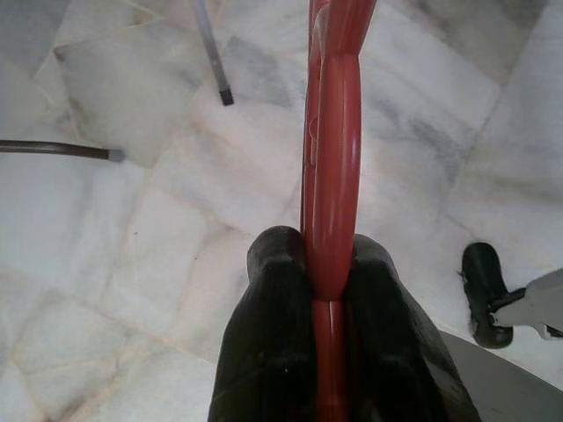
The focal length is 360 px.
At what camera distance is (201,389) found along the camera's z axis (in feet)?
2.145

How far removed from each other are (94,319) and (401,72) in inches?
30.92

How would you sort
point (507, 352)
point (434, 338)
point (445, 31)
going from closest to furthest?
point (434, 338)
point (507, 352)
point (445, 31)

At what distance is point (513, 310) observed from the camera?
0.578m

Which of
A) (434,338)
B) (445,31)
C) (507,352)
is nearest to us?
(434,338)

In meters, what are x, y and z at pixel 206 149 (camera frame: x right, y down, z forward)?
(-0.157, -0.127, 0.717)

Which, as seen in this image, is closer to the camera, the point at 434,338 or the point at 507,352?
the point at 434,338

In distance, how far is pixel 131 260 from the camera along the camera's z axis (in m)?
0.689

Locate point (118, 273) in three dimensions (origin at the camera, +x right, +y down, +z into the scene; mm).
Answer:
(-321, 119, 686)

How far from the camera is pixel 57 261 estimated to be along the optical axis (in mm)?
690

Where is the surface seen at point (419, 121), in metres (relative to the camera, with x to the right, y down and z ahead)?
(0.274, -0.184, 0.723)

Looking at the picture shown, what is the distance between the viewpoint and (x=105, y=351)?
0.666 meters

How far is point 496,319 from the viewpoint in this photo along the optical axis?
61.5 centimetres

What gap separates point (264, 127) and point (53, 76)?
1.523 ft

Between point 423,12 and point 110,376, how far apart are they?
3.189 ft

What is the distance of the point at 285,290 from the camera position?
0.065 metres

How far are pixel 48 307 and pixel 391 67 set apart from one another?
2.733ft

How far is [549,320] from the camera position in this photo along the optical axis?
50.8 centimetres

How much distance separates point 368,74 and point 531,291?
1.631ft

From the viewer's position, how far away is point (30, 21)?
2.542 ft

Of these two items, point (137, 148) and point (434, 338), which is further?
point (137, 148)

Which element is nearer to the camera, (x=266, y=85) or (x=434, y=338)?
(x=434, y=338)

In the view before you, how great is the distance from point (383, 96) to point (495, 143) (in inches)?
9.69
